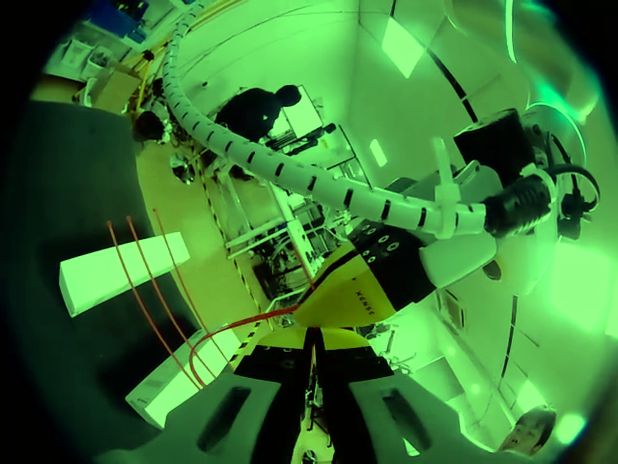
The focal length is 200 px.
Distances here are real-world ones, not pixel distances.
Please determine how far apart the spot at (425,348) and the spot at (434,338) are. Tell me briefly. Around 1.3 feet.
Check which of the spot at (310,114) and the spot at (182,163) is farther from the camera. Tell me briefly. The spot at (310,114) is the more distant one.
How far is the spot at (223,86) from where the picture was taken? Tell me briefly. About 6.7 feet from the camera.
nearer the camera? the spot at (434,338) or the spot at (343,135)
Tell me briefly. The spot at (434,338) is closer.
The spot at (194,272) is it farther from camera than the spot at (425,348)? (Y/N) N
